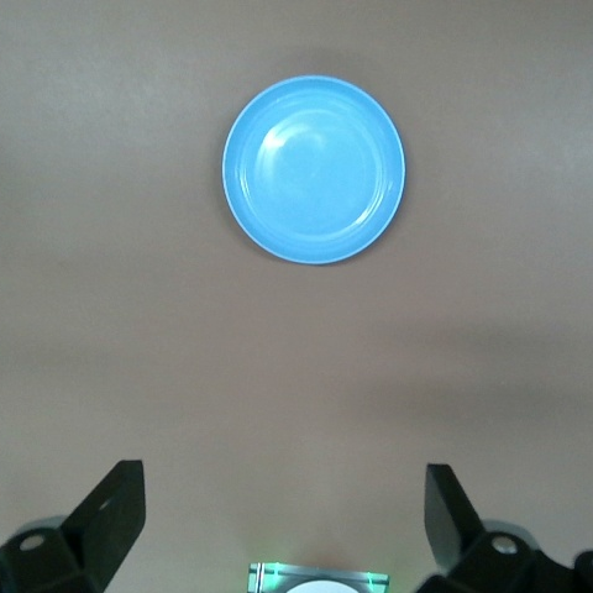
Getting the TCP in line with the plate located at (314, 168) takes 8 millimetres to the right and 161 millimetres up.
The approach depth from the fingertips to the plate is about 393 millimetres.
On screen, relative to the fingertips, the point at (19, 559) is lower.
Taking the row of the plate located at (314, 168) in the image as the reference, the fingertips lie below it.
